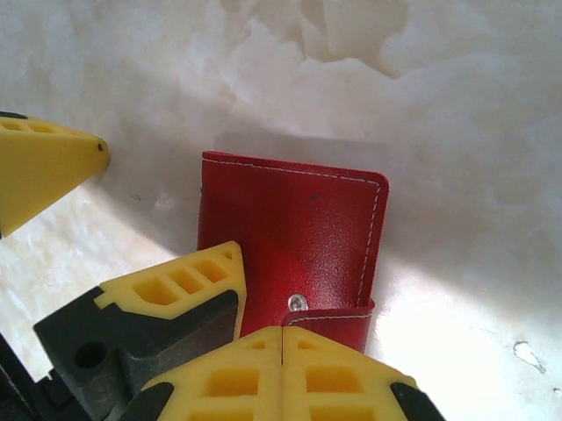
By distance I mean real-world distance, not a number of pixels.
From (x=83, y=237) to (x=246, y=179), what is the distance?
4.87 inches

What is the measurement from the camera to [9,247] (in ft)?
0.776

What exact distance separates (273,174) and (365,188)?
35 mm

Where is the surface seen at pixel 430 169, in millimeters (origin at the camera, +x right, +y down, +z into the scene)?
(52, -15, 120)

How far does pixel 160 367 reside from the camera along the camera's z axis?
3.23 inches

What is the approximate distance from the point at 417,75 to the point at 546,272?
77 mm

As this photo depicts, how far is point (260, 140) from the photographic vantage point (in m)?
0.145

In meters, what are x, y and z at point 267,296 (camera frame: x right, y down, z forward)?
(-0.006, 0.034, 0.141)

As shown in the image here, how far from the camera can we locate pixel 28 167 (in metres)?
0.153

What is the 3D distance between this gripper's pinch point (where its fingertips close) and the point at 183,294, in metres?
0.032

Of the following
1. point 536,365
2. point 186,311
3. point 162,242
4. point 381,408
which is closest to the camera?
point 381,408

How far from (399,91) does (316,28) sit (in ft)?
0.129

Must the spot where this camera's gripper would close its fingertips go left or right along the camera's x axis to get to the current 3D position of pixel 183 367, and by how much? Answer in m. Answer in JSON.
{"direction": "left", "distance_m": 0.021}

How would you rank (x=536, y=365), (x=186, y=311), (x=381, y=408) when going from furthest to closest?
(x=536, y=365) → (x=186, y=311) → (x=381, y=408)

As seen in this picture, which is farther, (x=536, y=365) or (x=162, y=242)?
(x=162, y=242)

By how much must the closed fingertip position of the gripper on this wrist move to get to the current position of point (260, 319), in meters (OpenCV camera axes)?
(-0.009, 0.009, 0.051)

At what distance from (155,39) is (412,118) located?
0.120m

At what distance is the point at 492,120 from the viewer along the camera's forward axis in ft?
0.360

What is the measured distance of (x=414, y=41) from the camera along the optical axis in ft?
0.379

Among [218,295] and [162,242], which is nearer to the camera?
[218,295]

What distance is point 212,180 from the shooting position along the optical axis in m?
0.142

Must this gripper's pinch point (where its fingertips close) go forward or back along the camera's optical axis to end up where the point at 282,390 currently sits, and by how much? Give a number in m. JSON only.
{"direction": "back", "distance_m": 0.032}

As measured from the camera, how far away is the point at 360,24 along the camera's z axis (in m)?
0.121

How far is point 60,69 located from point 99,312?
6.51 inches

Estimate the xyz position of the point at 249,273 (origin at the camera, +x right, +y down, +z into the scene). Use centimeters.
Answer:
(-1.3, 2.4, 14.2)

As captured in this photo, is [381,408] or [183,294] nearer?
[381,408]

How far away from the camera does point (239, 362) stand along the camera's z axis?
7.1 cm
